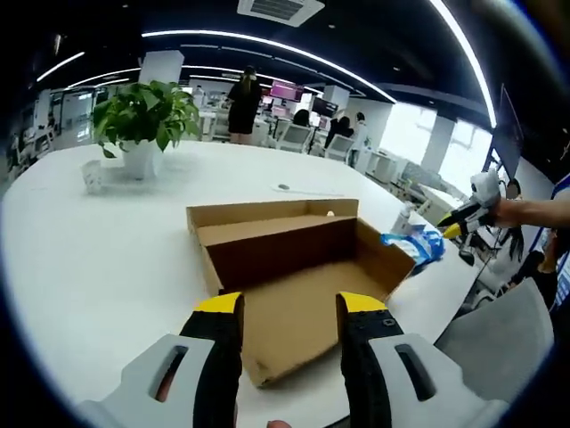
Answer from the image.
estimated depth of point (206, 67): 4.25 m
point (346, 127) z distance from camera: 3.03 m
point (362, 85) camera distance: 4.73 m
